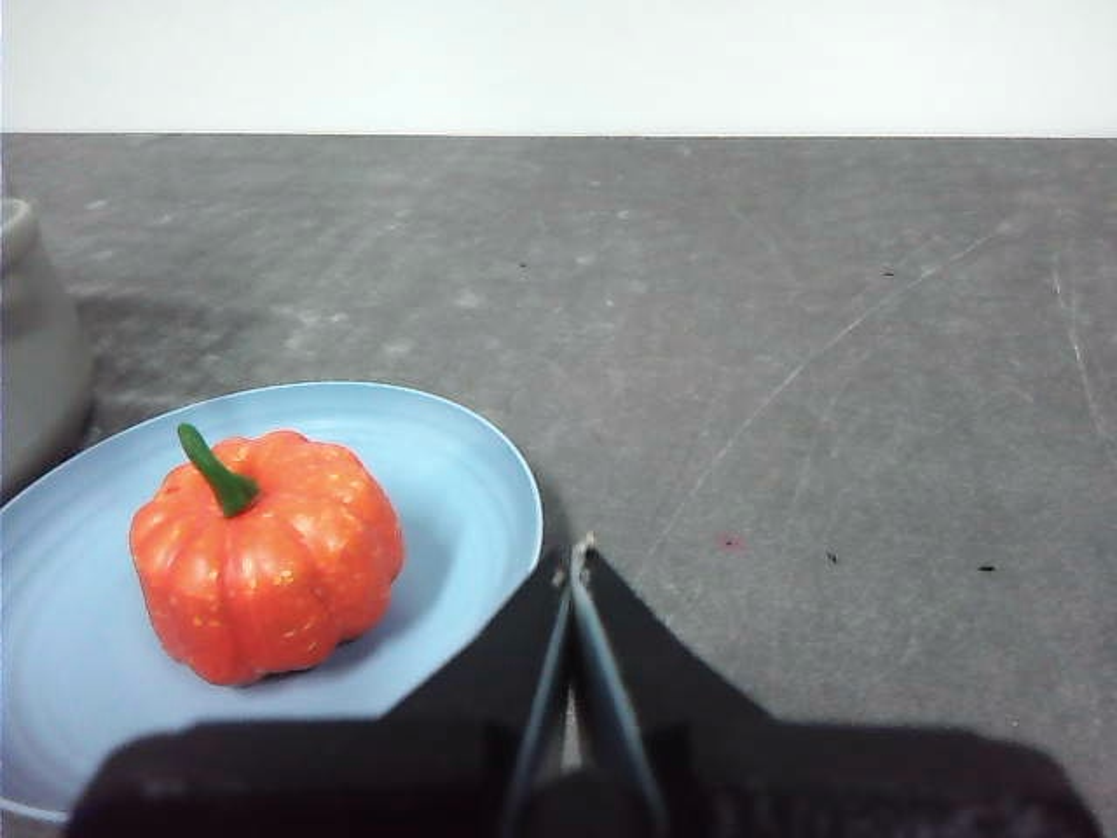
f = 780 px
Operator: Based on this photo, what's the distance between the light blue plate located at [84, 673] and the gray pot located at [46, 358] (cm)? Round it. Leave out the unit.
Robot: 12
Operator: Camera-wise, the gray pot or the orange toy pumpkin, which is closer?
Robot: orange toy pumpkin
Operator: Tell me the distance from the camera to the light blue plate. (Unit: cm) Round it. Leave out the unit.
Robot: 26
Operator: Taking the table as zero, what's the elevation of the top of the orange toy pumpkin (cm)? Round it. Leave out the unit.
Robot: 7
